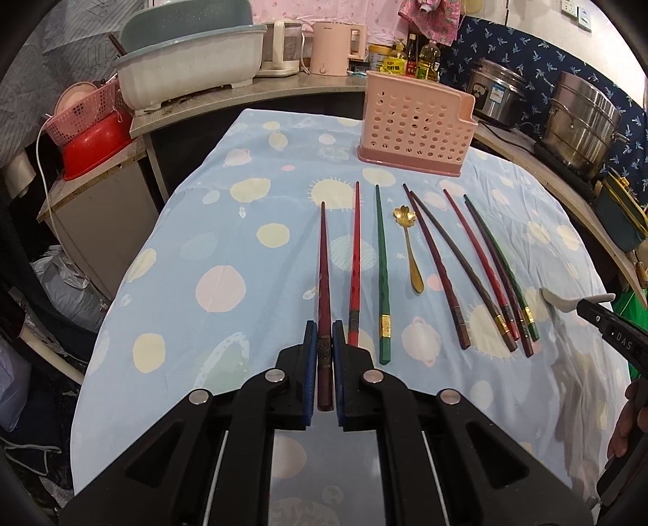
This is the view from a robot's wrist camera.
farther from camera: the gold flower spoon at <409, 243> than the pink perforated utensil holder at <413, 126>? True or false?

False.

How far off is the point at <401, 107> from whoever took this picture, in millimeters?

296

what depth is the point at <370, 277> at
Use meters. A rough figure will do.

0.23

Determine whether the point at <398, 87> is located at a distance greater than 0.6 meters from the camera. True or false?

False.

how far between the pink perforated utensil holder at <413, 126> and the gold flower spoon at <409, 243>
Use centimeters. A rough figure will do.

20

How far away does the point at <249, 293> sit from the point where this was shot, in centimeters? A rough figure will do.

20

